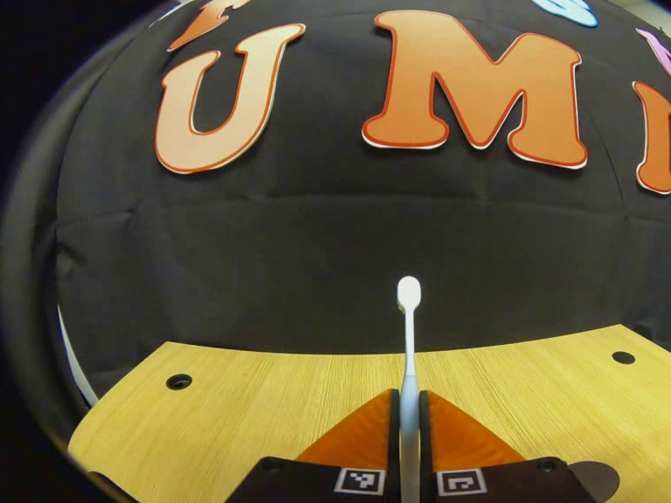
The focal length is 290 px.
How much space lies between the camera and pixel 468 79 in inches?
12.30

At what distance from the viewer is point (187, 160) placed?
41.8cm

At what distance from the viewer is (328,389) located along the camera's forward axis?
0.393 metres

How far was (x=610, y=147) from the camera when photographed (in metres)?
0.287

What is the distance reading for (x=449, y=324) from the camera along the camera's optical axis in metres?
0.426

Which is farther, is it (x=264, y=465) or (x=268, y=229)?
(x=268, y=229)

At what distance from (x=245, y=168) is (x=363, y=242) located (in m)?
0.230

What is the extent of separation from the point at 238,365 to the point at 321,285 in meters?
0.249

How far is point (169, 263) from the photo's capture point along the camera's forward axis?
47.0 centimetres

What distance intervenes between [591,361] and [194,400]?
71.4cm

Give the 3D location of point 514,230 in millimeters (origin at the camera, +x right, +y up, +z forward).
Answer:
(274, 44, 369)

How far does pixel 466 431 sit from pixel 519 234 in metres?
0.389

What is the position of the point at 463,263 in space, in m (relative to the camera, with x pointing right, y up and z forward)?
(0.195, -0.019, 0.395)

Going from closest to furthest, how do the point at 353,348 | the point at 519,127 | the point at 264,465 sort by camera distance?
the point at 264,465
the point at 519,127
the point at 353,348

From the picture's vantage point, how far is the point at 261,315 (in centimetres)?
47.1

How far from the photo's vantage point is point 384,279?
1.369 feet

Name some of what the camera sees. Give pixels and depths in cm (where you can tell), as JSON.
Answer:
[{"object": "desktop", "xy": [244, 399], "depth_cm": 37.3}, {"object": "toothbrush", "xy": [408, 337]}]
